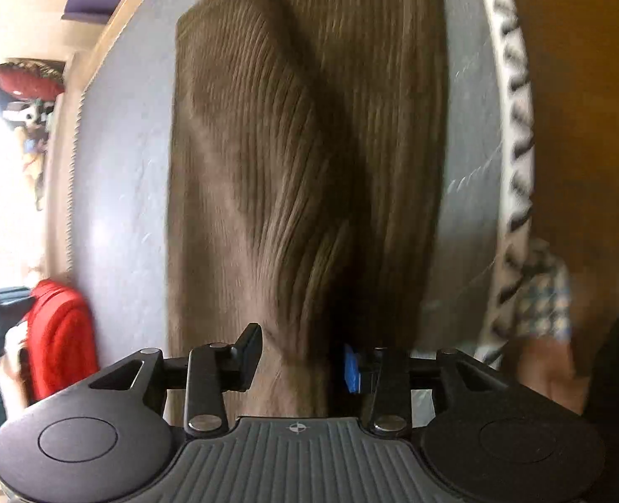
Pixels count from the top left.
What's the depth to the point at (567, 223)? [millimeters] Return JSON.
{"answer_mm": 105}
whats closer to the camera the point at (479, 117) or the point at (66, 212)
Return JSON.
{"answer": "point at (479, 117)"}
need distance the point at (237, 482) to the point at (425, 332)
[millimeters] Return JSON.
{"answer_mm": 133}
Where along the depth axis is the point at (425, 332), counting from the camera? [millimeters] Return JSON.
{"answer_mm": 153}
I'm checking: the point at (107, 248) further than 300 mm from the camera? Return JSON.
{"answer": true}
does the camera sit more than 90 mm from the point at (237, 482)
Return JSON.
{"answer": false}
